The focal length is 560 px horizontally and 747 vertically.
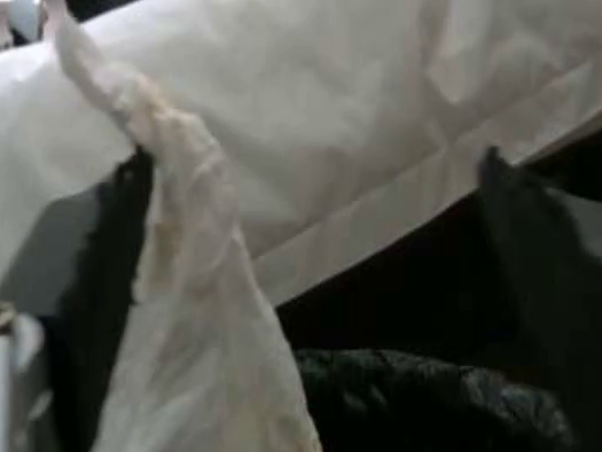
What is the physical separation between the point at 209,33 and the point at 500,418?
0.350m

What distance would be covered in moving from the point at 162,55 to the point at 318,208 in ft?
0.538

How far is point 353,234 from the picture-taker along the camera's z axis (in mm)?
499

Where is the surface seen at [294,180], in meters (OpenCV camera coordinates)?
(-0.007, -0.029, 0.474)

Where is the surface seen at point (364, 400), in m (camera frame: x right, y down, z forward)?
(0.025, 0.054, 0.232)

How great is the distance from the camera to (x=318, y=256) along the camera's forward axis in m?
0.493

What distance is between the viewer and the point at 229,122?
46.0 cm

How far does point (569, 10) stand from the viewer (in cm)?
53.6

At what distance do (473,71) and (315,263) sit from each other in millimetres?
198

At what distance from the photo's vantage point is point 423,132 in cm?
50.8

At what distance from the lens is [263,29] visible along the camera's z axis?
1.559 ft

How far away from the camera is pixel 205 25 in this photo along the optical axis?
468 millimetres

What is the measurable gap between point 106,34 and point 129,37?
0.020 m

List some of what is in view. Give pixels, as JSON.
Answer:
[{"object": "tissue", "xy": [198, 374]}]

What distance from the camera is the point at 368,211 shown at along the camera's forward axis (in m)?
0.500
